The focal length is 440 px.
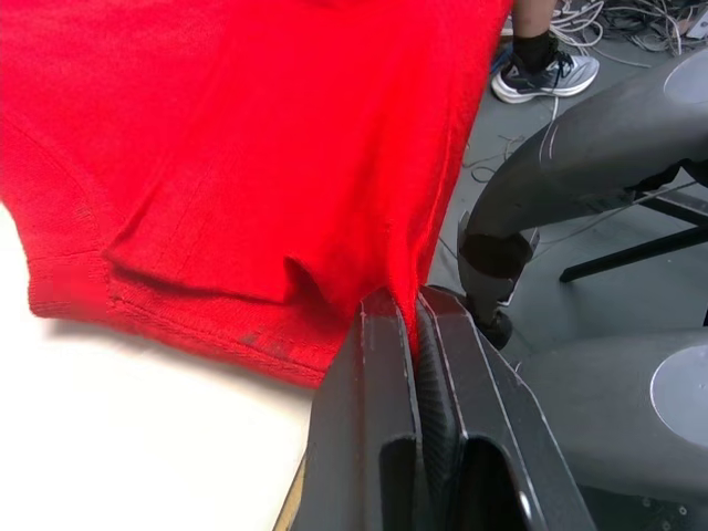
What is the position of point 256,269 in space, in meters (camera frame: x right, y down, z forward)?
(-0.025, 0.001, 0.112)

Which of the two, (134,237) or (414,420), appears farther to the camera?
(134,237)

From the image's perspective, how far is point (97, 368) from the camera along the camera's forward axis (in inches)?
4.62

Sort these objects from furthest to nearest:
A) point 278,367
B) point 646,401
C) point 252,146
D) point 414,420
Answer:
point 646,401, point 252,146, point 278,367, point 414,420

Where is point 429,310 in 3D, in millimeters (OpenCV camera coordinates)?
(13, 8, 78)

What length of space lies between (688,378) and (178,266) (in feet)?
0.903

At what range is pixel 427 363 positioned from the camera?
0.231 ft

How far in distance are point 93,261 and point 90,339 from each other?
0.024 m

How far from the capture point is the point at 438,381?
0.065 m

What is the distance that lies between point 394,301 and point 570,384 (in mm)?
265

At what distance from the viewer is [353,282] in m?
0.103

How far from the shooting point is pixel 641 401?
0.255m

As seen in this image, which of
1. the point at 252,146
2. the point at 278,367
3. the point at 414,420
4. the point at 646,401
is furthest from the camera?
the point at 646,401

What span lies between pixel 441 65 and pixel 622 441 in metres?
0.253

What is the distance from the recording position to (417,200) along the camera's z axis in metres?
0.092

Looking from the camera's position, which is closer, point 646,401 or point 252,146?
point 252,146

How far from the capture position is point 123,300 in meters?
0.109

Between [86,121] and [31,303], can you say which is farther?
[86,121]

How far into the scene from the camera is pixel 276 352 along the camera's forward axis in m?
0.102

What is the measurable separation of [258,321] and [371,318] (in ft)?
0.132

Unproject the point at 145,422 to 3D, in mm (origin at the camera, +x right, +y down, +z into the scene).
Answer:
(-54, 41, 110)

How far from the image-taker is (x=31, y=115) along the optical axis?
15.4 centimetres

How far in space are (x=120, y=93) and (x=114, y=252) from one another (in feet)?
0.261
